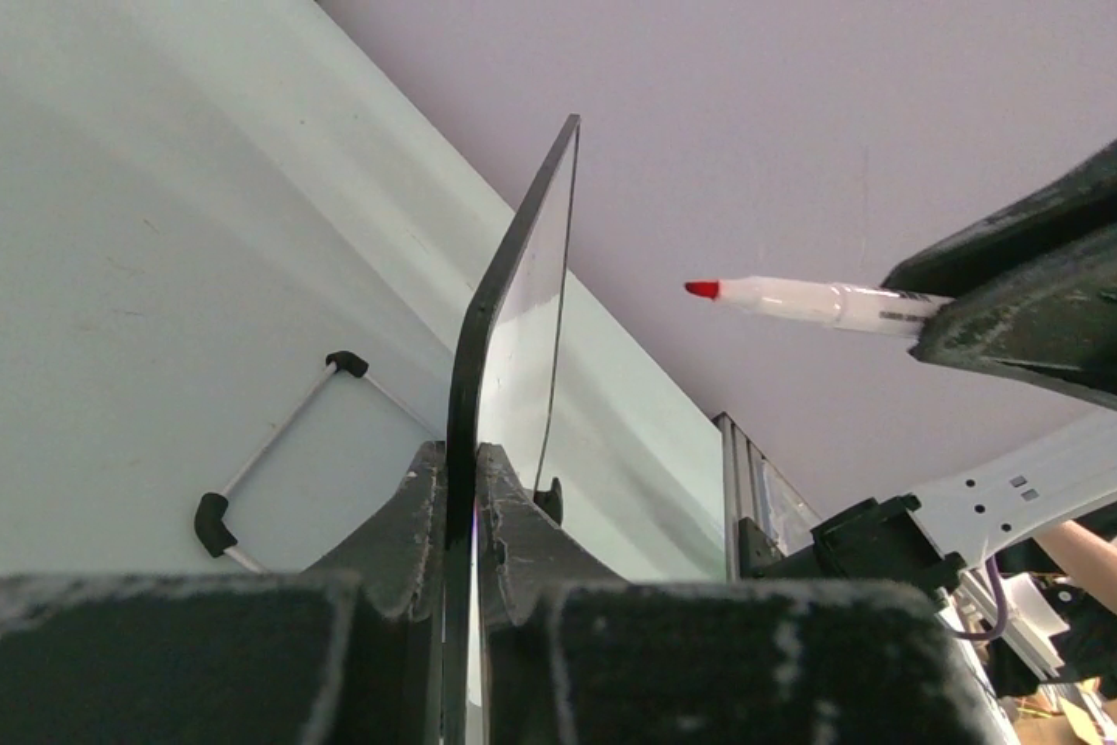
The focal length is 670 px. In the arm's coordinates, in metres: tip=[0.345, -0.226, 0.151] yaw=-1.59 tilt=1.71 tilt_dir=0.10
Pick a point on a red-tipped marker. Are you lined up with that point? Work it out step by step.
Red-tipped marker: at (703, 287)
Going straight down, the gripper lands at: (183, 699)
Offset right in the image ≈ 0.013 m
Offset up in the image ≈ 0.012 m
Image right, in the arm's axes = (cos(yaw), sin(yaw)) = (cos(-1.59), sin(-1.59)) = (-0.019, -1.000)
Image up, in the arm's axes = (-sin(yaw), cos(yaw)) = (1.000, -0.019)
Move = offset right × image right + offset up × image up = 0.013 × (-0.019, -1.000) + 0.012 × (1.000, -0.019) = (0.012, -0.013) m
Target = tip + move = (0.345, -0.226) + (0.012, -0.013) = (0.357, -0.239) m
Length of the move = √(0.012² + (-0.013)²) = 0.018 m
Lined up (within 0.02 m)? 0.018 < 0.02, so yes
